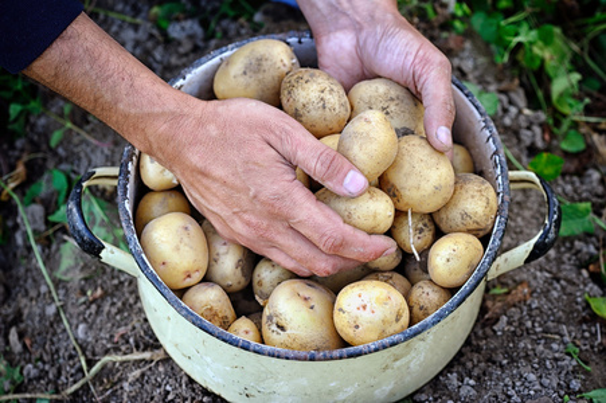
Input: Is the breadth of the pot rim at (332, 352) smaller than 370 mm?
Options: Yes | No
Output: Yes
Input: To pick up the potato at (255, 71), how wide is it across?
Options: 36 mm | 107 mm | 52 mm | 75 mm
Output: 52 mm
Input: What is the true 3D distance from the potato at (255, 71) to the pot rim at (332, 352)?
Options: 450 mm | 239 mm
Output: 239 mm
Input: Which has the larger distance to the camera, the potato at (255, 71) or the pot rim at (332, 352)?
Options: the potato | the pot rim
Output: the potato
